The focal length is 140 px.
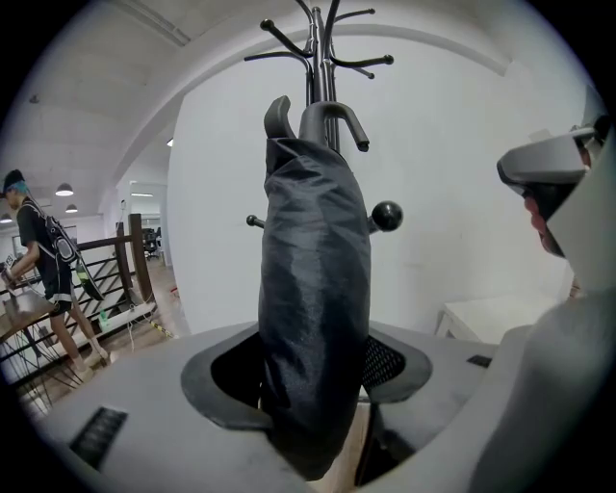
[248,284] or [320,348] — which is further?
[248,284]

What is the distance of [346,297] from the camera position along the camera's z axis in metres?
0.069

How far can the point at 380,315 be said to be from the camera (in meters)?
0.519

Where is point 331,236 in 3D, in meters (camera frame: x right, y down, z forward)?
(0.012, -0.005, 0.072)

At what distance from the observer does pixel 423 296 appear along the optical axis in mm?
463

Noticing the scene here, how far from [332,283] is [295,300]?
0.019m

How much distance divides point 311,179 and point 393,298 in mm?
582

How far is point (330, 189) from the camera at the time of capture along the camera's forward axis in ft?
0.258

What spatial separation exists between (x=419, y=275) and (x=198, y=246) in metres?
1.079

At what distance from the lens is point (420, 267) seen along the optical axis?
457 millimetres

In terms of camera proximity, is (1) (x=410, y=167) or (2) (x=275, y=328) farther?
(1) (x=410, y=167)

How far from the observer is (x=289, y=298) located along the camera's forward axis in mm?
66

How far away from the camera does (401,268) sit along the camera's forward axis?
1.562ft

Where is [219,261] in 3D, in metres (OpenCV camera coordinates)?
(-0.458, 0.077, 0.684)

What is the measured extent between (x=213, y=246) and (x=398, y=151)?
3.060ft

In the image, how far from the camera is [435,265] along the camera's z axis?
0.441m

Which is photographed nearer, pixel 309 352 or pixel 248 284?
pixel 309 352

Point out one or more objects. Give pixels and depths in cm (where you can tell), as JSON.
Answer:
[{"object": "rack", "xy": [321, 53]}, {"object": "umbrella", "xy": [318, 289], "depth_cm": 6.5}, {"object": "person", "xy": [39, 246]}]
